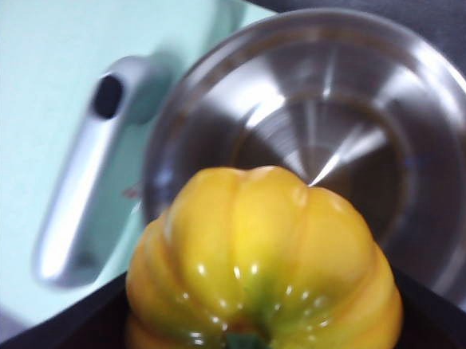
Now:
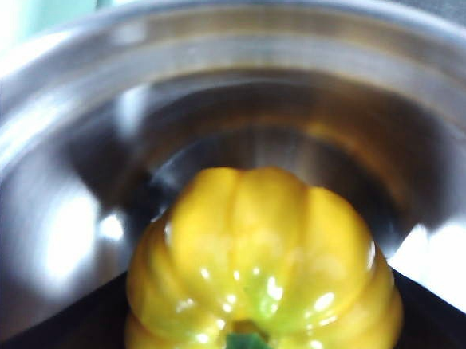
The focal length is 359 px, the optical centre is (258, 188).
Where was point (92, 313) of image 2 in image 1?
on the gripper
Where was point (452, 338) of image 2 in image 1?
on the gripper
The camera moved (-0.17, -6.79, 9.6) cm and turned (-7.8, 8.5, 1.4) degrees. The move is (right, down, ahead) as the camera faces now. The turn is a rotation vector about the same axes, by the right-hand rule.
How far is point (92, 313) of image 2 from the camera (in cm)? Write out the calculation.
In image 1: it moves with the camera, so can't triangulate
Estimated depth ≈ 8.8 cm
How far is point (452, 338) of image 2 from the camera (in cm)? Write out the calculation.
In image 1: it moves with the camera, so can't triangulate
Estimated depth ≈ 7.6 cm
